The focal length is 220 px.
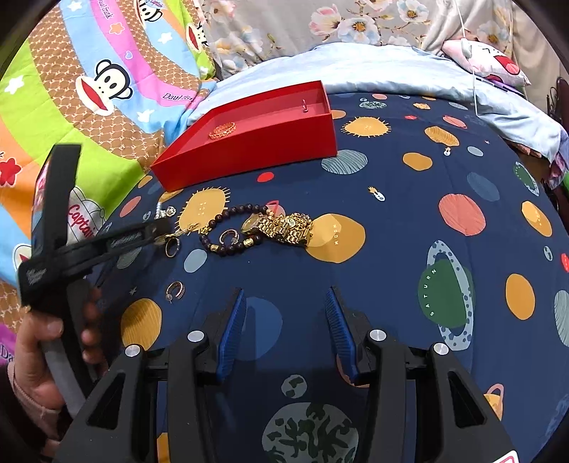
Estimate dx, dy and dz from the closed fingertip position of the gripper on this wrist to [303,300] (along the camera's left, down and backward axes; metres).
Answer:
(-0.010, 0.002, -0.006)

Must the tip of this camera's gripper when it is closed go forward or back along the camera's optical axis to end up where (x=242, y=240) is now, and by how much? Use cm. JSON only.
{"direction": "forward", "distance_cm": 5.3}

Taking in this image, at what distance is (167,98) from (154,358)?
29.98 inches

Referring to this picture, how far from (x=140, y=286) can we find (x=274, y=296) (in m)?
0.140

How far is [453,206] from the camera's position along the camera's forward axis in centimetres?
14.6

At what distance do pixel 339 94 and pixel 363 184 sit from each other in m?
0.315

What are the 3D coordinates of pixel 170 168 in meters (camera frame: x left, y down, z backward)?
(0.150, -0.093, -0.249)

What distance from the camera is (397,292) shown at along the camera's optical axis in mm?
120

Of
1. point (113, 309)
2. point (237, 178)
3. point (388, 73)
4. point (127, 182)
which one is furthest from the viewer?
point (388, 73)

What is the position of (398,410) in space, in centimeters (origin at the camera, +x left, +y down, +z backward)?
(-3.1, 4.7, -4.1)

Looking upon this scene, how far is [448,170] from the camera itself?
0.570ft

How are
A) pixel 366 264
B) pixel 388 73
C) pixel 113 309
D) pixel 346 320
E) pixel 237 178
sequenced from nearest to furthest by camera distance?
pixel 346 320 → pixel 366 264 → pixel 113 309 → pixel 237 178 → pixel 388 73

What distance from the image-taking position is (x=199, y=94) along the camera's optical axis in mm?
593

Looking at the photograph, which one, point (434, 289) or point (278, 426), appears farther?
point (434, 289)

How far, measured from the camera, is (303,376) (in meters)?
0.105

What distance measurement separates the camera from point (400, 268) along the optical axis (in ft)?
0.424

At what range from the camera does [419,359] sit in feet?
0.211

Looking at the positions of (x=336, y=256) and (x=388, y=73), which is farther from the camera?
(x=388, y=73)

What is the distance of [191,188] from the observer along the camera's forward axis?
26.8cm

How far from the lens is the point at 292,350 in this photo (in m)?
0.116

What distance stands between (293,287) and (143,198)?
0.308 m

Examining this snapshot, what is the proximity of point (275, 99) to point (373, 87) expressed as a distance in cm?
20.9

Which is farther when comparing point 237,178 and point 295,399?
point 237,178

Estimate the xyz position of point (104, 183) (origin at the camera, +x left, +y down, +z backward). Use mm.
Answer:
(351, -110, -309)

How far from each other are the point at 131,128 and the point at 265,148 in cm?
45.6

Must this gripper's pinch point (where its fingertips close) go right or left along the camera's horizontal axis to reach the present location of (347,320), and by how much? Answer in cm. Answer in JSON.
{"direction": "right", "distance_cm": 2.5}

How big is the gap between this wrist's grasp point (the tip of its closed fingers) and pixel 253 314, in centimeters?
2.6
